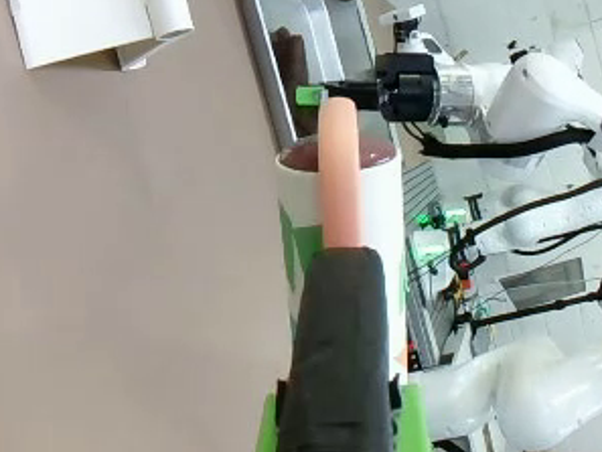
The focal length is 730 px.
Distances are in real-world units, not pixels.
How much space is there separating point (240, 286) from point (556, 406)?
544mm

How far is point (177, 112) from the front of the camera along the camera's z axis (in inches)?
24.84

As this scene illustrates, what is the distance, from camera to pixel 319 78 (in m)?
1.10

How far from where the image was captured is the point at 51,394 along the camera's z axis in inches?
15.74

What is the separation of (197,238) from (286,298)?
0.18 m

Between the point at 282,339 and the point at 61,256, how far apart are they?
339 millimetres

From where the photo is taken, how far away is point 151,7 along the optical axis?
460mm

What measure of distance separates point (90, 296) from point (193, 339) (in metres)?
0.13

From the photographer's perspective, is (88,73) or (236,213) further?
(236,213)

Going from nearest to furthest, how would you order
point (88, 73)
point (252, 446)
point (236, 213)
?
point (88, 73) < point (252, 446) < point (236, 213)

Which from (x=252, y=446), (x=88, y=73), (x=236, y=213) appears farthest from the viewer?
(x=236, y=213)

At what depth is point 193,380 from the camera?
1.822 feet

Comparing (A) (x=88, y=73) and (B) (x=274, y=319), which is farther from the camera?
(B) (x=274, y=319)

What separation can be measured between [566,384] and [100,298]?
0.73m

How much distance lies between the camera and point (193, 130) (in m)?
0.65

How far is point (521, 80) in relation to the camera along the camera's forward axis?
824 millimetres

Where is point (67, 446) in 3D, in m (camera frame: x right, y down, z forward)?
(-0.137, 0.128, 0.401)

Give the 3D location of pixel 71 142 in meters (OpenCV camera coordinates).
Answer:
(-0.154, -0.056, 0.476)

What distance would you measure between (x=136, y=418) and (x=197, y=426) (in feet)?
0.27

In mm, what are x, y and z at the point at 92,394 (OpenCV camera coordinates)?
(-131, 104, 435)

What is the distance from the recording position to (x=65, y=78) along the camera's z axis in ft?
1.59

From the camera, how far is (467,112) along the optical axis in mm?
890
